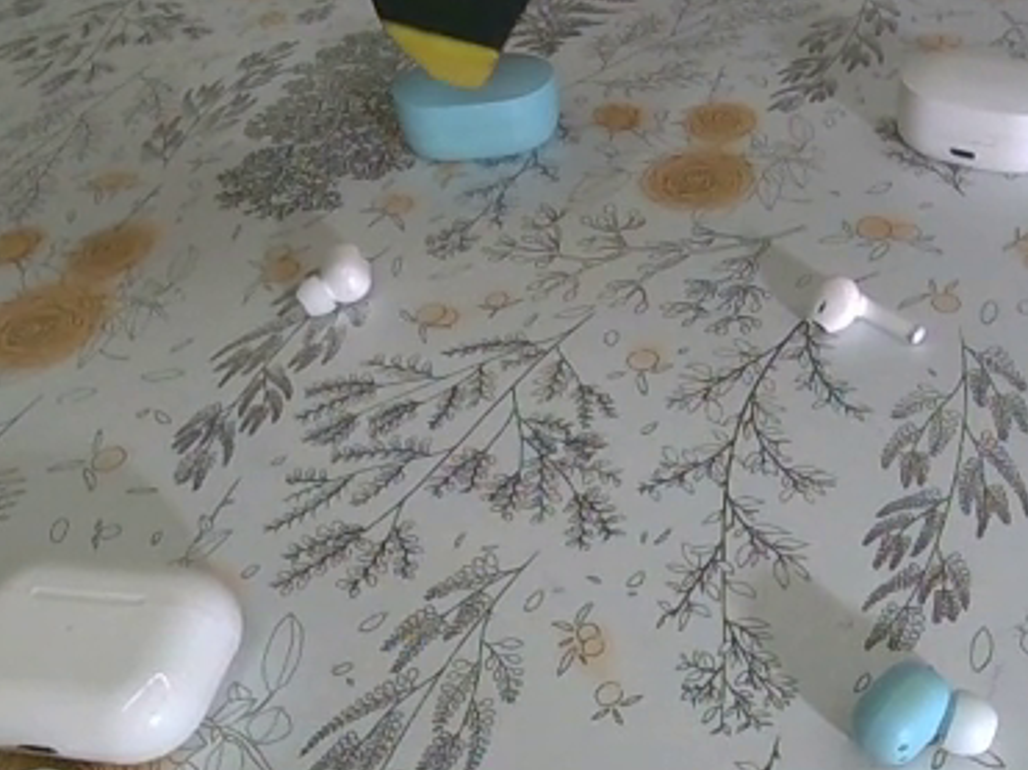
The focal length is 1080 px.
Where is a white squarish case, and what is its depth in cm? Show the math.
Pixel: (92, 657)
Edge pixels: (86, 762), (90, 565)
Apparent size = sqrt((90 - 86)^2 + (762 - 565)^2) = 197 px
Physical size: about 4.2 cm
Distance from the camera = focal length * physical size / apparent size = 1080 * 4.2 / 197 = 23.0 cm
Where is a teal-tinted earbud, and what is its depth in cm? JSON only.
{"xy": [918, 715], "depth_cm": 20.4}
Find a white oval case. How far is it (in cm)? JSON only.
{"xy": [990, 112], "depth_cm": 34.5}
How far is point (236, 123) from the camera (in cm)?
43.2
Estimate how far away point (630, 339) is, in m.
0.311
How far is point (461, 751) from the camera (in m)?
0.220
